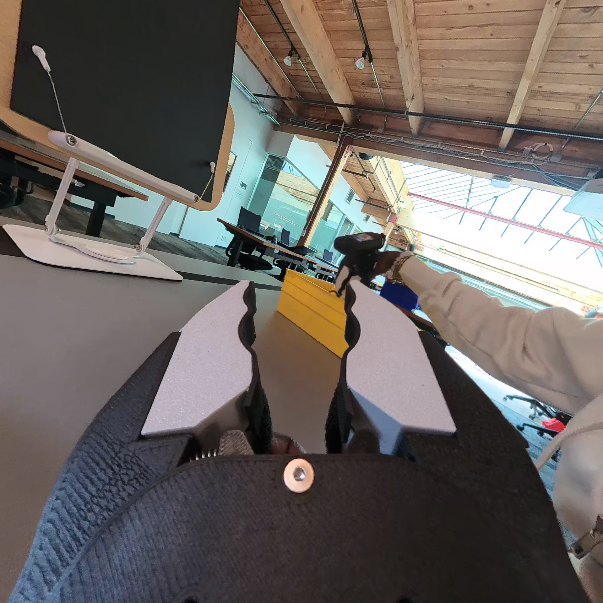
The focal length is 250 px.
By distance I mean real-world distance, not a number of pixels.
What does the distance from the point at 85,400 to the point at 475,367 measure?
5.719 metres

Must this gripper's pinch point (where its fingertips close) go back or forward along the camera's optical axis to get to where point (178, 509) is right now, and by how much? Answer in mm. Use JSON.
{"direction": "back", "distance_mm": 99}

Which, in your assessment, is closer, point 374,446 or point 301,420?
point 374,446

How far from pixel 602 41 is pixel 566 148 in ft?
4.507

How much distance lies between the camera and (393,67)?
131.28 inches

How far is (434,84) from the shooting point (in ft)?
10.871

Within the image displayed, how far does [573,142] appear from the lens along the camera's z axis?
3.175 metres

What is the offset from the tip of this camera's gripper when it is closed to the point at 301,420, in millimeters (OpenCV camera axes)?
(0, 133, 119)

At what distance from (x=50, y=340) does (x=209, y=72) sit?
0.535m

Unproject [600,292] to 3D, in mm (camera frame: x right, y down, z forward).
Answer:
(5621, -162, 4758)

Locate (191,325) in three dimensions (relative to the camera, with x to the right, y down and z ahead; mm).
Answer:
(-41, 9, 95)

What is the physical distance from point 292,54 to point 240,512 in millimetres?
5253

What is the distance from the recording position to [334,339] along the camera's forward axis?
1.621 feet

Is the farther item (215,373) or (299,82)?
(299,82)

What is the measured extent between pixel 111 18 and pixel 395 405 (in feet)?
1.865

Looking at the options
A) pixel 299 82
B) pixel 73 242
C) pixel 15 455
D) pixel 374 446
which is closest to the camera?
pixel 374 446

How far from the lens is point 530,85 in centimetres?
253.3

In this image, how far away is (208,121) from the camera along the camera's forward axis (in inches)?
19.43

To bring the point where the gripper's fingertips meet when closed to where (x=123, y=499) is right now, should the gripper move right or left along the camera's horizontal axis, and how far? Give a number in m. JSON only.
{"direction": "left", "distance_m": 0.034}

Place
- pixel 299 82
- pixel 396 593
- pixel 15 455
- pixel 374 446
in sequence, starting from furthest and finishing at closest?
1. pixel 299 82
2. pixel 15 455
3. pixel 374 446
4. pixel 396 593

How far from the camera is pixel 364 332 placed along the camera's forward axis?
0.298 ft

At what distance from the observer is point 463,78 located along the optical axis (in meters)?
3.046

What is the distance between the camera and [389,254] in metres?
0.571

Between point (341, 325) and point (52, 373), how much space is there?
394mm

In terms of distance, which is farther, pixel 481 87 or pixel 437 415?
pixel 481 87

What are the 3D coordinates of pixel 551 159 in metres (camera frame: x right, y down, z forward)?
(3.238, -1.846, 3.279)

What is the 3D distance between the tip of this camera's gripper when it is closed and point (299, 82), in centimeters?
588.3
